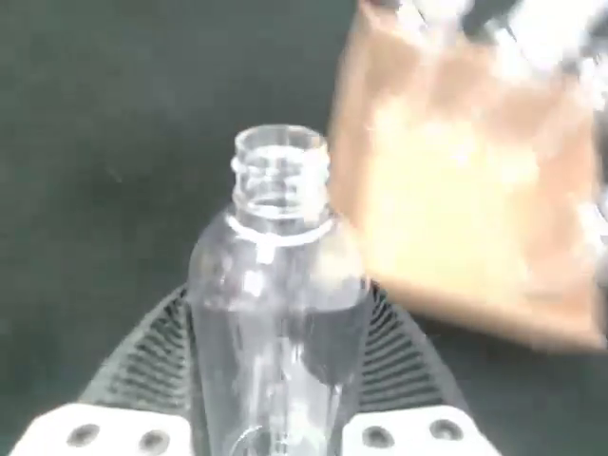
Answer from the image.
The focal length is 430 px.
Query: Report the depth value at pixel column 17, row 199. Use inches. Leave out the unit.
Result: 9.5
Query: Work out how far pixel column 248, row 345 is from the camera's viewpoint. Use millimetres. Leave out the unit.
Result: 98
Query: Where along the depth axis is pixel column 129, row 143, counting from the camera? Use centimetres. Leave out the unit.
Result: 25.5
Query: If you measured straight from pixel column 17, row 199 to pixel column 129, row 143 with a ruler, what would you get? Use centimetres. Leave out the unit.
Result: 6.8
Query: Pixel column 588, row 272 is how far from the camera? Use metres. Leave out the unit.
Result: 0.247
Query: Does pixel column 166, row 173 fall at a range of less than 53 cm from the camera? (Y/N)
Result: Y
